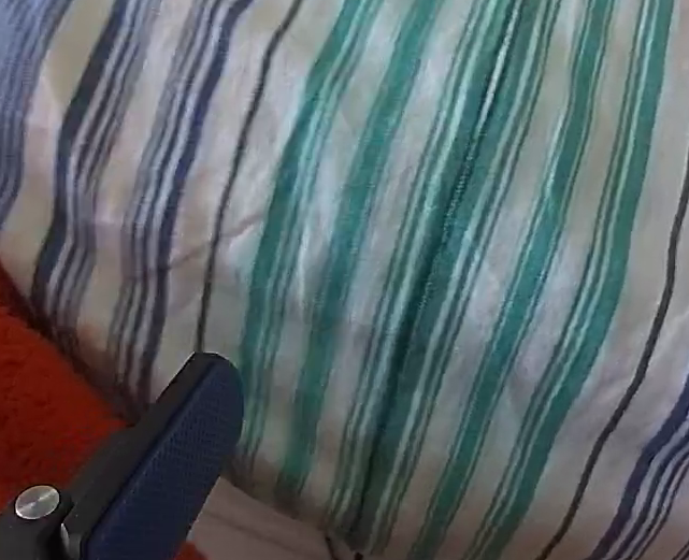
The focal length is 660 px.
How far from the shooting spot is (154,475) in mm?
89

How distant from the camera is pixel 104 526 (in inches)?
3.00

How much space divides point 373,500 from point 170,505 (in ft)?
0.405

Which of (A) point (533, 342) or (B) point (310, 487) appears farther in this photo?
(B) point (310, 487)

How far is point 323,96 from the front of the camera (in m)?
0.183

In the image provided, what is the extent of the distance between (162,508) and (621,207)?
14.1 centimetres

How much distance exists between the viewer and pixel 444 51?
0.182 metres

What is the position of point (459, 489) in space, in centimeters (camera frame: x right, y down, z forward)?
(3.2, 6.5, 19.5)

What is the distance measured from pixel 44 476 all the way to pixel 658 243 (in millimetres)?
180

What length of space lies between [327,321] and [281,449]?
49 millimetres

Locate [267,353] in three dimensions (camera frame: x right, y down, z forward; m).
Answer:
(-0.023, 0.022, 0.196)

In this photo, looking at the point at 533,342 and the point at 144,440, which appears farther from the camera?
the point at 533,342

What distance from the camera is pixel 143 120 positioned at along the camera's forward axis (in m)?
0.186

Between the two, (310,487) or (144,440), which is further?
(310,487)

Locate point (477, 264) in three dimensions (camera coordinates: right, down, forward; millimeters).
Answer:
(35, -4, 175)

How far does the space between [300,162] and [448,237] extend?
0.046m

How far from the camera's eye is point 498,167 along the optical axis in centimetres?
17.6

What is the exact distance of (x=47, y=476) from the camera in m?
0.161

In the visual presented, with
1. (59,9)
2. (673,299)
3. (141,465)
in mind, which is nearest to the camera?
(141,465)

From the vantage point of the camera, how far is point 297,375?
7.72 inches

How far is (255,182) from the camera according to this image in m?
0.184

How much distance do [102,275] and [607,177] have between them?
153 mm

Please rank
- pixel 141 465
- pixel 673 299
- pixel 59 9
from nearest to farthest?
pixel 141 465 → pixel 673 299 → pixel 59 9
